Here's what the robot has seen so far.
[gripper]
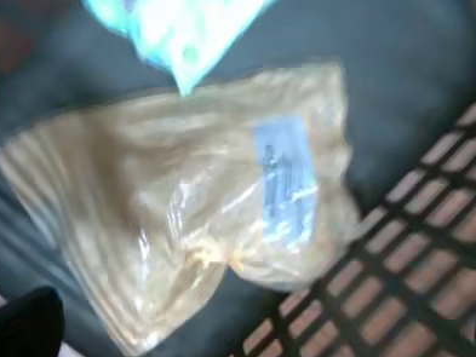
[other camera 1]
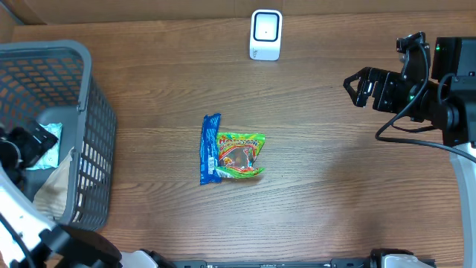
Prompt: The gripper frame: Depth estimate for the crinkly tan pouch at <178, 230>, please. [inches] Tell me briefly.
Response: Maybe 9.4 inches.

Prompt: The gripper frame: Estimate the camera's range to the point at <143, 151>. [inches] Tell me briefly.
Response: That's 10.1 inches.

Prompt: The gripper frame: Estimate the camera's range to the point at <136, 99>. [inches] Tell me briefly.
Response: 10.3 inches from the camera.

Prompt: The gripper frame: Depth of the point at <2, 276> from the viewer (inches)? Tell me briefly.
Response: I'd estimate 10.5 inches.

